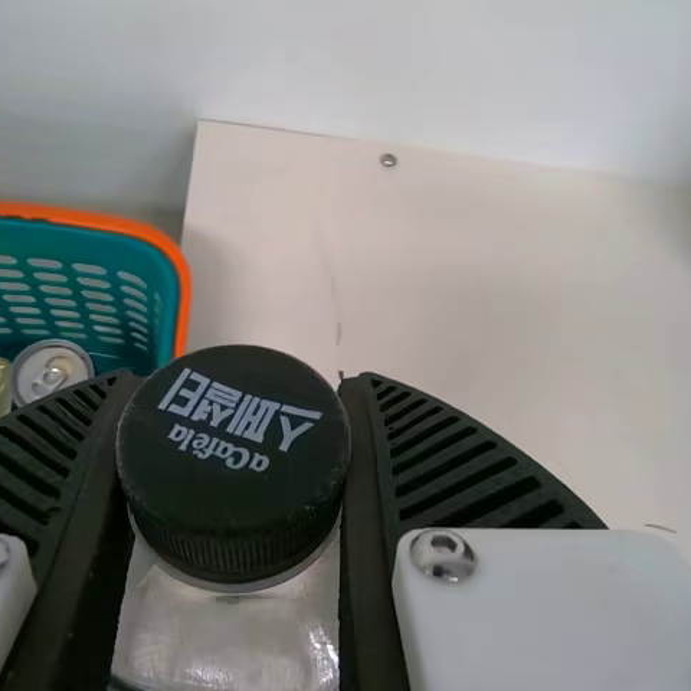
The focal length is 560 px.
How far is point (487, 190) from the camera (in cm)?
50.0
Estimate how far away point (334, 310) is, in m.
0.44
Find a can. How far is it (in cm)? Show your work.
Position in the image: (49, 366)
Opposite edges: (12, 381), (84, 351)
Size in the image = √((84 − 12)² + (381 − 351)²) = 78 px
True size ≈ 5.0 cm
Depth = focal length × true size ÷ size in the image = 560 × 5.0 ÷ 78 = 35.9 cm
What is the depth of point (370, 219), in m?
0.47
